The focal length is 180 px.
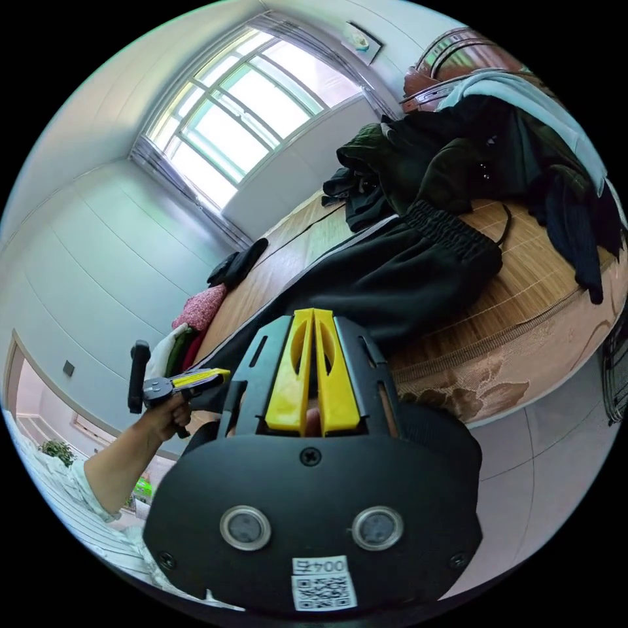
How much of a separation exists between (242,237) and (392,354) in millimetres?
3211

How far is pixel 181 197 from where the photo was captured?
7.242ft

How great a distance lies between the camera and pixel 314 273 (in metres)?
0.44

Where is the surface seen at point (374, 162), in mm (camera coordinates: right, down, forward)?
(179, -448, 397)

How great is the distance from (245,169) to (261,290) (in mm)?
2733

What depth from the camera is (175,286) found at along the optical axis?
6.537 ft

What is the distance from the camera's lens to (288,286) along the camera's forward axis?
495mm

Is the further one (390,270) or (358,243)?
(358,243)

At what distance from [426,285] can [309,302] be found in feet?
0.84

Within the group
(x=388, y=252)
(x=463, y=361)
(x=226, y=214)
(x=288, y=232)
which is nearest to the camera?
(x=463, y=361)

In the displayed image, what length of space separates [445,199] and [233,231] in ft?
10.32

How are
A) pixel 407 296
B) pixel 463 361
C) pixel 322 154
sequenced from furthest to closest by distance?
1. pixel 322 154
2. pixel 407 296
3. pixel 463 361

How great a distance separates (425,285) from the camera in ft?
0.71

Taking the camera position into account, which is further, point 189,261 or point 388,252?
point 189,261

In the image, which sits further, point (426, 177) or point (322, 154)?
point (322, 154)

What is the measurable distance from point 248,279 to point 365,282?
962mm

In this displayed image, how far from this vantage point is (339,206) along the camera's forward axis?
832 millimetres

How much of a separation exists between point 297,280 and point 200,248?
282.9cm

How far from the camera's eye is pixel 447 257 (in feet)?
0.65

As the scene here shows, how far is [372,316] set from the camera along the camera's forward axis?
10.66 inches

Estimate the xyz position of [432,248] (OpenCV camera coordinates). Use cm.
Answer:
(17.2, -10.0, 21.8)

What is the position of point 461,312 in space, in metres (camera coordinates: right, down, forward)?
(0.206, -0.008, 0.203)

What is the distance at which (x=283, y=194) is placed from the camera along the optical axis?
7.532ft
